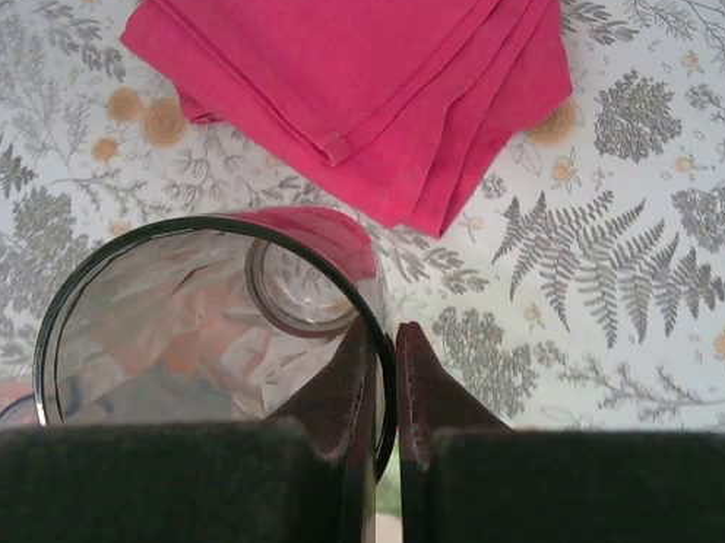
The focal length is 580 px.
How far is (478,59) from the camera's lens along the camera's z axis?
37.8 centimetres

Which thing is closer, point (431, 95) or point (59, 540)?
point (59, 540)

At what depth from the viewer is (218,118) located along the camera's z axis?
1.415 ft

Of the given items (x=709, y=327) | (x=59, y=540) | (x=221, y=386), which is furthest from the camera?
(x=709, y=327)

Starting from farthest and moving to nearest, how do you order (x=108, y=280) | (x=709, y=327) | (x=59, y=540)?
(x=709, y=327)
(x=108, y=280)
(x=59, y=540)

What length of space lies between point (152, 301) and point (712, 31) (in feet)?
1.31

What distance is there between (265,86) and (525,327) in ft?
0.79

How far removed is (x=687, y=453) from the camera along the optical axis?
1.31 inches

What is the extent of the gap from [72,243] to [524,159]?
1.176ft

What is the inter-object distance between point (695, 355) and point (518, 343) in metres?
0.11

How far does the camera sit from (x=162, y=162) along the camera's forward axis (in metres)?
0.46

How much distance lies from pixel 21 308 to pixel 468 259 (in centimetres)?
36.1

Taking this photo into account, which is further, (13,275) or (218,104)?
(13,275)

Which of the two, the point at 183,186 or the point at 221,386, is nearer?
the point at 221,386

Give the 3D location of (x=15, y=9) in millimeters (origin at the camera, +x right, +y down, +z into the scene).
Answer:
(-297, -225, 501)

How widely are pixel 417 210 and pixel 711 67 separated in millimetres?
221

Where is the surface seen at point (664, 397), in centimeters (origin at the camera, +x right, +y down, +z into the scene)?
(19.7, 8.3, 36.4)

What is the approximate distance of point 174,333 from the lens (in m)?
0.18

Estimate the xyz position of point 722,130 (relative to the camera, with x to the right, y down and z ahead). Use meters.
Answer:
(0.241, -0.094, 0.365)

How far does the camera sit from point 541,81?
0.37 meters

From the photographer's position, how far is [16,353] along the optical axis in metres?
0.48

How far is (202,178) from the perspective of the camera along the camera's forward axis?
451mm

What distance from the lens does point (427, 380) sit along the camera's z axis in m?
0.10
